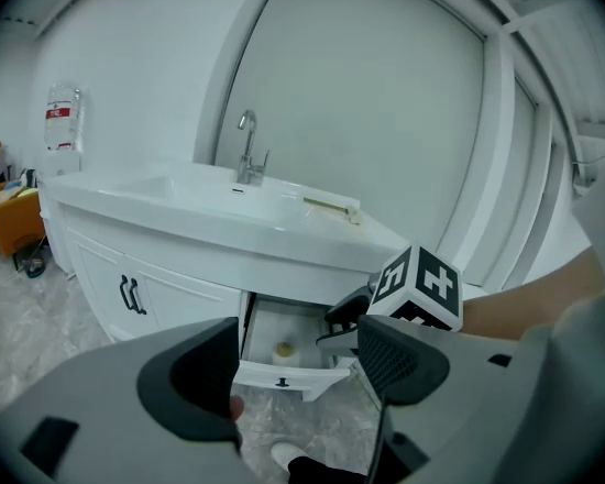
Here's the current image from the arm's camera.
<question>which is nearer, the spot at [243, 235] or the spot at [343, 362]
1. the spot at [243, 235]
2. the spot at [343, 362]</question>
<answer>1</answer>
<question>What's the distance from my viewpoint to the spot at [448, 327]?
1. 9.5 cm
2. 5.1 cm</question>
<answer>1</answer>
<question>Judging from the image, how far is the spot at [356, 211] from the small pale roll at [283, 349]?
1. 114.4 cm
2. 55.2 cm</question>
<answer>2</answer>
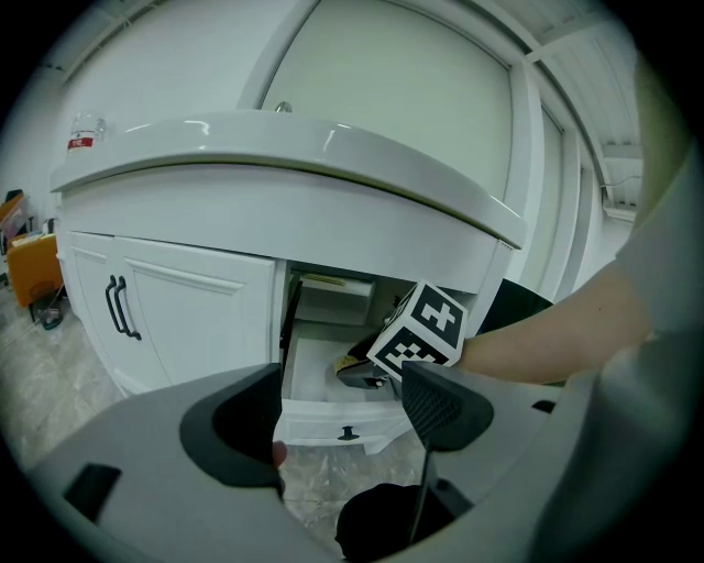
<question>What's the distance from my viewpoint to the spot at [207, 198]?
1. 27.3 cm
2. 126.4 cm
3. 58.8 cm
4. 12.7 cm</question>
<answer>4</answer>
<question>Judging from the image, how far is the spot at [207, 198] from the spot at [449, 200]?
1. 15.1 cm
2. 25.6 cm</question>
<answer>2</answer>
